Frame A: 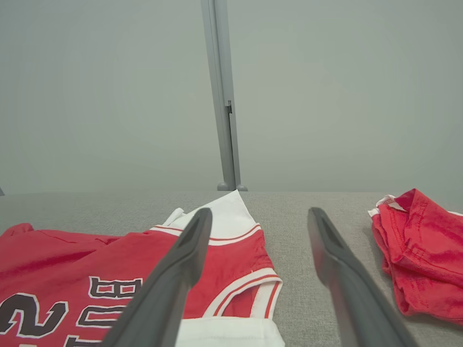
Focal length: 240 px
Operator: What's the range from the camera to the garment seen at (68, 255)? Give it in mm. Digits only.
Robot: 309
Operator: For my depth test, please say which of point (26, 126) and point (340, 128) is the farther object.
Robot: point (26, 126)
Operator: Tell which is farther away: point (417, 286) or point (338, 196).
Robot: point (338, 196)
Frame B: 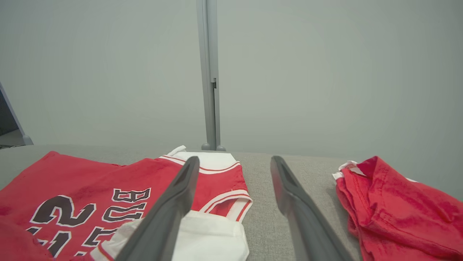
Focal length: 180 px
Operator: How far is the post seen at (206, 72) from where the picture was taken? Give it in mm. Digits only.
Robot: 647
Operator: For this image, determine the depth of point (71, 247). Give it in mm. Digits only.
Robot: 191
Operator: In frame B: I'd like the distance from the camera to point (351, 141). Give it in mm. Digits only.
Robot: 634
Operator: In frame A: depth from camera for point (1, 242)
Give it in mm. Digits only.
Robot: 356
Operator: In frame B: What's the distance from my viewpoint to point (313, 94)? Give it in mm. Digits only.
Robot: 595
